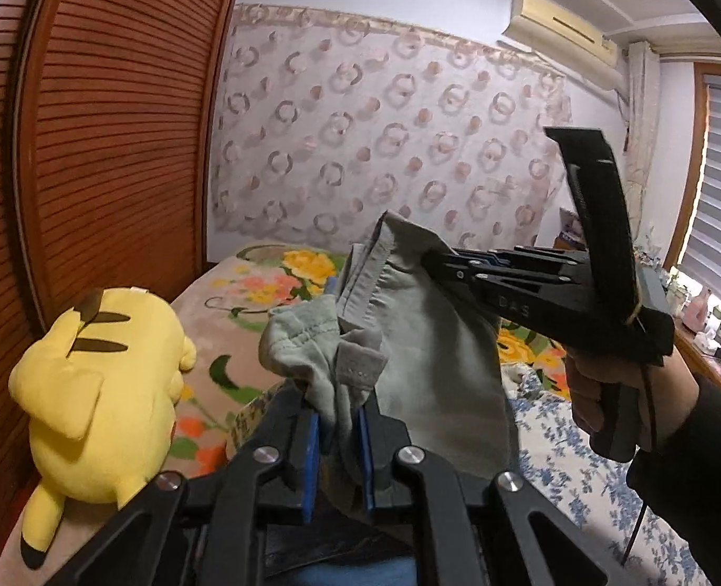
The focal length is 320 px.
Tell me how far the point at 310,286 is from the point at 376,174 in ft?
3.550

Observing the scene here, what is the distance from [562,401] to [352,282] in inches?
13.82

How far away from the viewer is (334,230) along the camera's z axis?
2.010 meters

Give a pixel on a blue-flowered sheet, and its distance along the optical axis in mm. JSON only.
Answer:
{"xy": [582, 485], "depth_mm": 231}

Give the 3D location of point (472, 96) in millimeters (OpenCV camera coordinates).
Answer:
(697, -1206, 1623)

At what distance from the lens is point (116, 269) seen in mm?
579

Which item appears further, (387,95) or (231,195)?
(231,195)

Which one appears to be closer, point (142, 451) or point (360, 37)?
point (142, 451)

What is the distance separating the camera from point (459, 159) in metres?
1.814

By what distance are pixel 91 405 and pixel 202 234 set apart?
3.016 ft

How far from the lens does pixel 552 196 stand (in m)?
1.851

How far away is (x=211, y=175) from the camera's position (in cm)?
182.7

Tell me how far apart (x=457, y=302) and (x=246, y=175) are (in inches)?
76.87

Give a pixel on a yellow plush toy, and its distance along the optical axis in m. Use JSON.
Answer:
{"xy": [98, 391], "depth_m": 0.275}

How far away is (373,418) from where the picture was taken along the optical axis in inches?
3.79

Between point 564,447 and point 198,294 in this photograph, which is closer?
point 564,447

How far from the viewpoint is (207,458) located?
1.314 ft

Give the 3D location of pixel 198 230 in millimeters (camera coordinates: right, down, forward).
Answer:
(-565, -225, 1019)

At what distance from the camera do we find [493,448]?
0.533 ft
